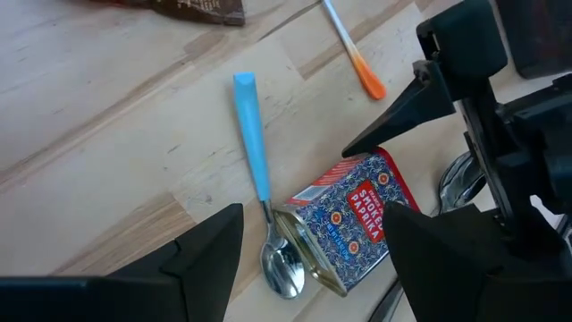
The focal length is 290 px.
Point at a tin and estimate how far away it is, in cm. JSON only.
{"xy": [331, 217], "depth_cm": 17.7}
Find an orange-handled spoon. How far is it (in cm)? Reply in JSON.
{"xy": [372, 84], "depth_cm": 24.8}
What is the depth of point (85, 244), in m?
0.164
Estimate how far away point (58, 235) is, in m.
0.159
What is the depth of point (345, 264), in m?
0.177
